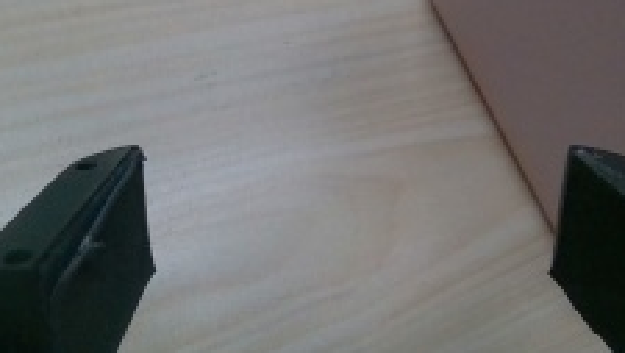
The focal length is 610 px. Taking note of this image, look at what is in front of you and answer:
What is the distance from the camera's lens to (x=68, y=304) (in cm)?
7.0

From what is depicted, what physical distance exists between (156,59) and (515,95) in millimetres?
109

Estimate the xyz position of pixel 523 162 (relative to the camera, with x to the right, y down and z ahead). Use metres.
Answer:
(0.067, -0.005, 0.194)

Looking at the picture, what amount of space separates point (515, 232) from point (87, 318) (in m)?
0.150

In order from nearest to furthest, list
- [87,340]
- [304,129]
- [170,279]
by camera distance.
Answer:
1. [87,340]
2. [170,279]
3. [304,129]

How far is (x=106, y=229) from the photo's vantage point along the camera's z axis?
8.1cm

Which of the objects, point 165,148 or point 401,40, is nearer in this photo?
point 165,148

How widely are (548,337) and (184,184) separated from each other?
0.388 ft

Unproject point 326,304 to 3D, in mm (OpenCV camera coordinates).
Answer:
(4, 35, 171)

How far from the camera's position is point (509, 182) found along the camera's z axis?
0.197 m

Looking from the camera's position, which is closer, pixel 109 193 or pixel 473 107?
pixel 109 193

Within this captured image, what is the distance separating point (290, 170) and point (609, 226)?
0.103 meters

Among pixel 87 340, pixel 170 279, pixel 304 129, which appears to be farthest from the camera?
pixel 304 129

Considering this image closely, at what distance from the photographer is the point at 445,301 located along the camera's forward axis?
18.1 cm

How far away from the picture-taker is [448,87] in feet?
0.655

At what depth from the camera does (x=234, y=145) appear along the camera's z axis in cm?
17.5

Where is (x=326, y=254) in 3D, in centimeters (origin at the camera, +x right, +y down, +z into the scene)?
(0.4, 2.2, 17.5)

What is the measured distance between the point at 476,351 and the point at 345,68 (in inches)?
3.69

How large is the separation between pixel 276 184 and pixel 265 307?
0.113 ft

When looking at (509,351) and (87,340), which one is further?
(509,351)

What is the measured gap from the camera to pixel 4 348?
0.067m

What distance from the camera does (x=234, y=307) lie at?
0.538 feet

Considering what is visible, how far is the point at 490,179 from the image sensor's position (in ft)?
0.640
